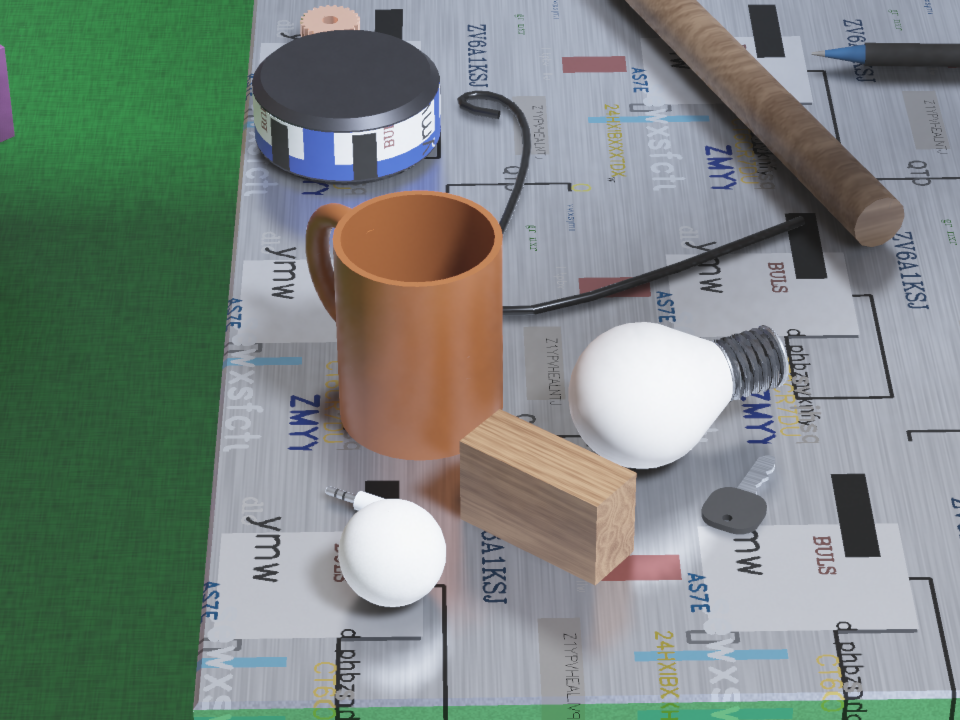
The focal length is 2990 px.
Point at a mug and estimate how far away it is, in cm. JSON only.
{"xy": [412, 332], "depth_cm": 114.4}
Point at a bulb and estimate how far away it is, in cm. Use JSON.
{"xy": [665, 388], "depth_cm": 114.0}
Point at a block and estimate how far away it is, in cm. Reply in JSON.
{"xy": [547, 496], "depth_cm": 111.3}
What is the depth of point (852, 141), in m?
1.366
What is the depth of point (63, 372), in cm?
227.9
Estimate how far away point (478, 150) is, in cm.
136.1
